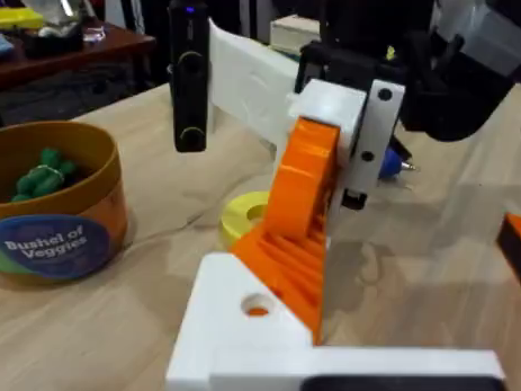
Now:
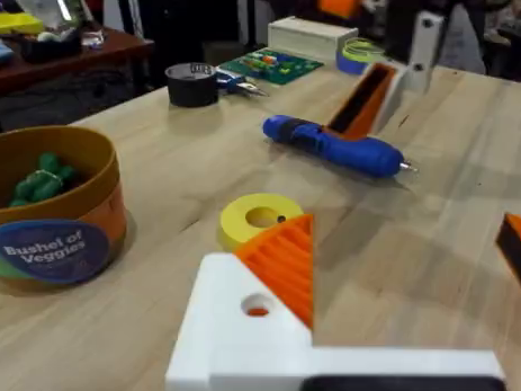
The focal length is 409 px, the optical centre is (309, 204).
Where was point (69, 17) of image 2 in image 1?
[70, 12]
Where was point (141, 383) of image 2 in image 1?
[140, 380]
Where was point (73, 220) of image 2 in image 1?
[74, 215]
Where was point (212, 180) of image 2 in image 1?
[213, 178]
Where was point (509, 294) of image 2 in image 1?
[509, 295]
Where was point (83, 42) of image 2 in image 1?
[85, 38]
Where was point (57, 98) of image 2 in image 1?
[58, 94]
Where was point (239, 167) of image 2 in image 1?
[240, 165]
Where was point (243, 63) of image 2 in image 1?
hidden
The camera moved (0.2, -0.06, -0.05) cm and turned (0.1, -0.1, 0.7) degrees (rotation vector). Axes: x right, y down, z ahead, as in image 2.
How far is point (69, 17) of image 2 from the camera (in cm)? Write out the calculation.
Match in image 1: (70, 12)
Lens distortion: small
With the camera's turn undone = (70, 12) rotated by (-0.1, 0.1, -0.7) degrees = (69, 16)
Disparity in y = 16 − 17 = -1 px, too small to triangulate
Estimated depth ≈ 134.5 cm
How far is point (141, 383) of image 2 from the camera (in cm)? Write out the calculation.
Match in image 1: (140, 380)
Lens distortion: small
With the camera's turn undone = (140, 380) rotated by (-0.1, 0.1, -0.7) degrees = (143, 383)
Disparity in x = 143 − 141 = 2 px, too small to triangulate
Estimated depth ≈ 29.5 cm
